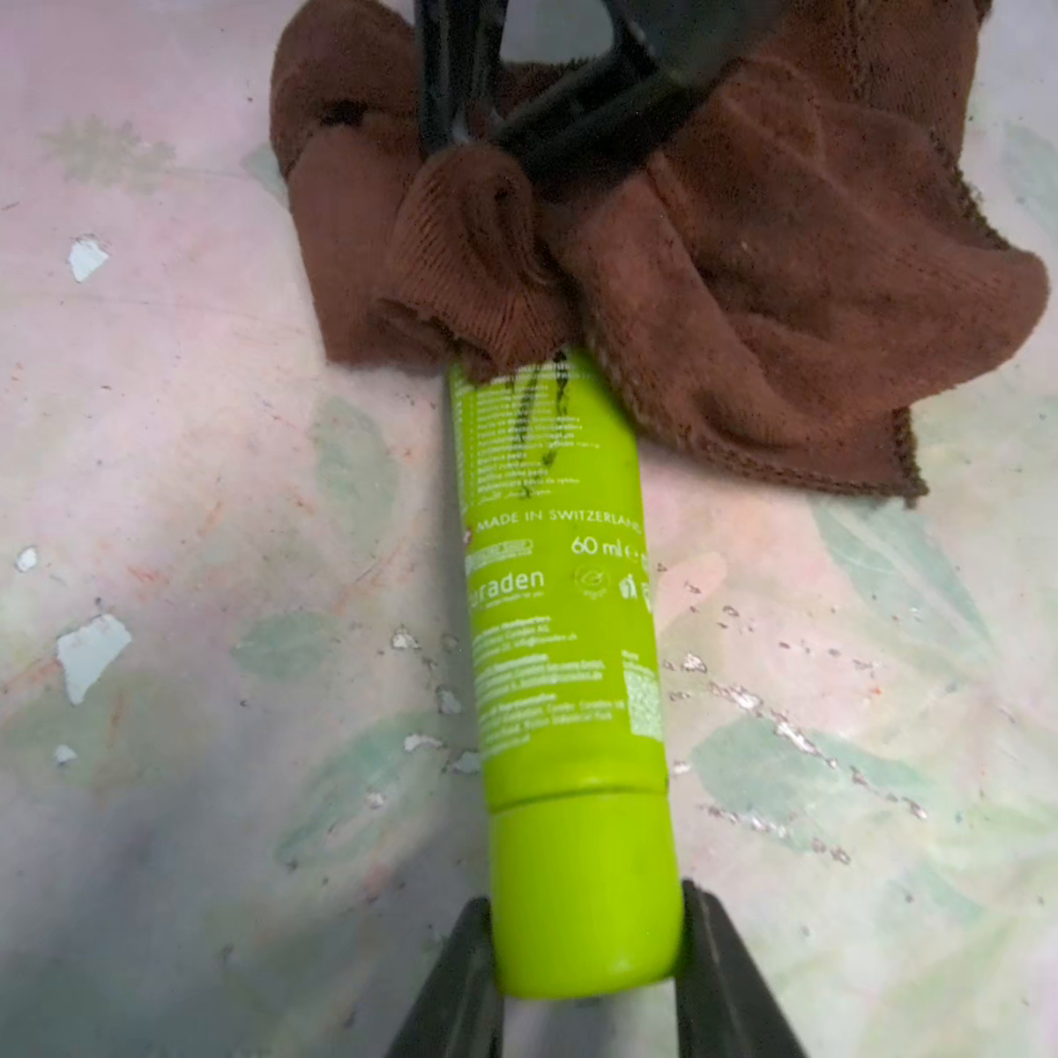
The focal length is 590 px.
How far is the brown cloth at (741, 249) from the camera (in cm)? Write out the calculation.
True size ~ 16.2 cm
Opposite edges: (301, 249), (1021, 249)
Size in pixels = 1021 - 301 = 720 px
Depth = focal length * true size / size in pixels = 590 * 16.2 / 720 = 13.3 cm
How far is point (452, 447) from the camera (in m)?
0.134
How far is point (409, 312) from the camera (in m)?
0.117
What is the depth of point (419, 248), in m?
0.108
